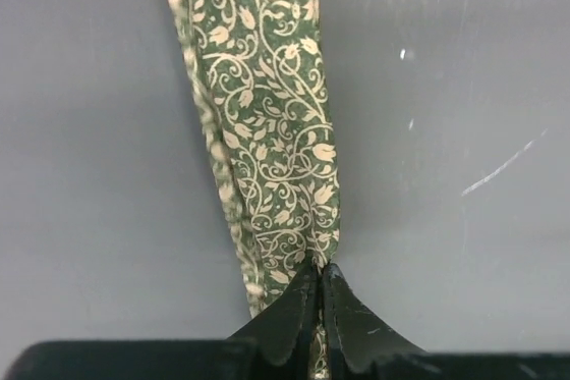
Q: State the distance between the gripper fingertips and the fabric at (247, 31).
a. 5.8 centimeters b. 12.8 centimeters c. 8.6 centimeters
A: c
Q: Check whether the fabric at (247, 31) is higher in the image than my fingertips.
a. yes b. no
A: a
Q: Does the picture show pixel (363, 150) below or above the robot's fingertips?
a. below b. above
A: b
